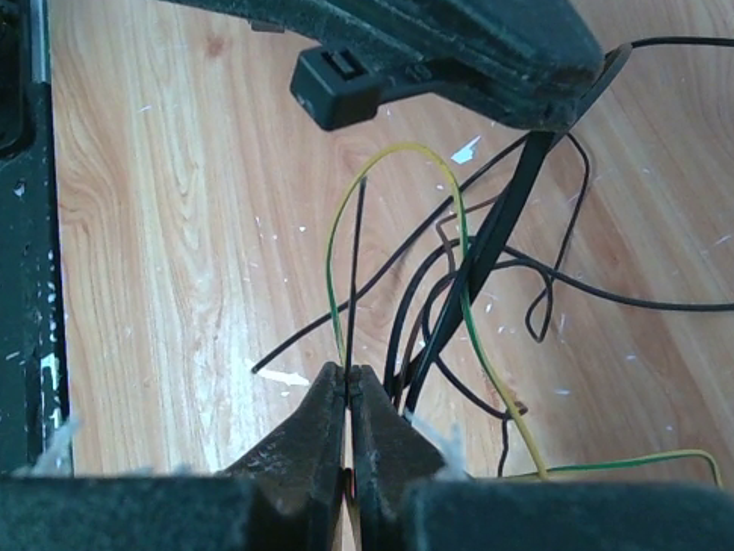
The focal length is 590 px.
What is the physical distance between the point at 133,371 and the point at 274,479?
23.5cm

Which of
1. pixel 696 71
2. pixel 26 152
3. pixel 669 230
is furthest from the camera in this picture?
pixel 26 152

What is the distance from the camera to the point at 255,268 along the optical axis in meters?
0.291

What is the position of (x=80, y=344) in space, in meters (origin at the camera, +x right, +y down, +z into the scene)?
(-0.149, 0.036, 0.301)

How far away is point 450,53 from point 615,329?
19.1 cm

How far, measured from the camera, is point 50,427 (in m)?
0.291

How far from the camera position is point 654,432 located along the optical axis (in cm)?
22.1

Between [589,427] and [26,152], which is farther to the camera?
[26,152]

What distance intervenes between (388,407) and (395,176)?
0.639 ft

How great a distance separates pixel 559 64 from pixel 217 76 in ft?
1.012

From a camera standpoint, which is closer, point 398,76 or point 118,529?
point 118,529

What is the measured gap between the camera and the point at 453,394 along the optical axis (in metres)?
0.245

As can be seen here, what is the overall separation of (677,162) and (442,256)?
0.356ft

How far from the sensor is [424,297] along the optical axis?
264mm

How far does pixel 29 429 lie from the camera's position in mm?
294

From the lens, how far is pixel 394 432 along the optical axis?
9.8 cm

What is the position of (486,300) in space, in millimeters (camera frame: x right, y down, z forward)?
(52, 11, 256)

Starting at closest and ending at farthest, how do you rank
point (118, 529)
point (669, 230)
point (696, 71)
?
point (118, 529) < point (669, 230) < point (696, 71)

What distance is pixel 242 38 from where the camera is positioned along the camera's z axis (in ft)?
1.160

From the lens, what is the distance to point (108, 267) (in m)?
0.315

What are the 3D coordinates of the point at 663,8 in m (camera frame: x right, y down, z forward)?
(0.142, -0.128, 0.289)

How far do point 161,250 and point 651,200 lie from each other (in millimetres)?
238

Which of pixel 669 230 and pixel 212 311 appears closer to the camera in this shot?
pixel 669 230
